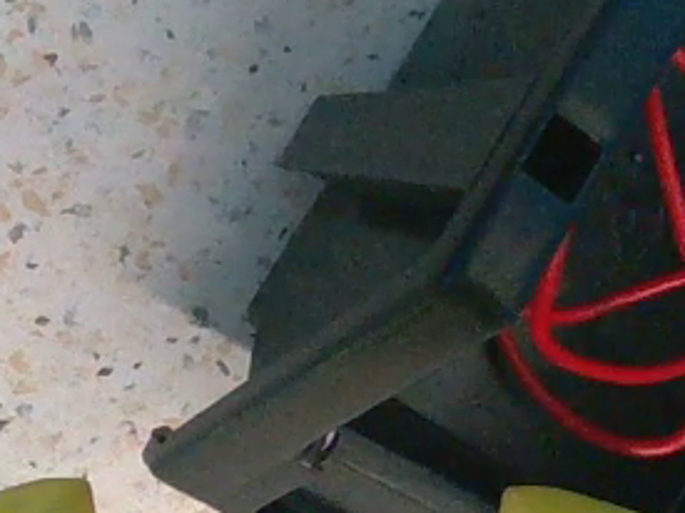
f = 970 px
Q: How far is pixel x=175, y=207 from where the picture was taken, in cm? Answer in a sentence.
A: From where the picture was taken, pixel x=175, y=207 is about 16.3 centimetres away.
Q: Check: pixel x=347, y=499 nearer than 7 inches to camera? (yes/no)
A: yes
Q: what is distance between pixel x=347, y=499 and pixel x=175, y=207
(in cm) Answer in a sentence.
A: The Euclidean distance from pixel x=347, y=499 to pixel x=175, y=207 measures 5.7 centimetres.
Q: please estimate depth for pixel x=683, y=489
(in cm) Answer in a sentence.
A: Seen from the camera, pixel x=683, y=489 lies at a depth of 20.3 centimetres.
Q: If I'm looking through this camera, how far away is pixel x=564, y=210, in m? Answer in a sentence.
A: From the lens, pixel x=564, y=210 is about 0.098 metres away.
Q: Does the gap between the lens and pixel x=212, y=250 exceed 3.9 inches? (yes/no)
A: yes
